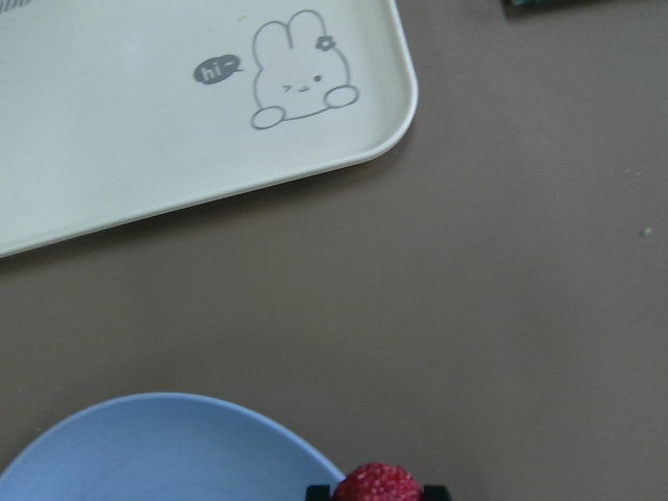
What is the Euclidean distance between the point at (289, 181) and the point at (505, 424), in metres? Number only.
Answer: 0.152
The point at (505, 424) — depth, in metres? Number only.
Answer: 0.211
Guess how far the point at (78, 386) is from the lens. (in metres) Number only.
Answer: 0.256
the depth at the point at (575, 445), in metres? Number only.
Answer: 0.204
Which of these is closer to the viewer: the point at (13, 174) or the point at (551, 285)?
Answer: point at (551, 285)
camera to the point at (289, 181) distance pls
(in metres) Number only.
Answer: 0.245
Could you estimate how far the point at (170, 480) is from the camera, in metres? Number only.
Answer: 0.227
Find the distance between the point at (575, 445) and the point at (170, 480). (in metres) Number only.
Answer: 0.182
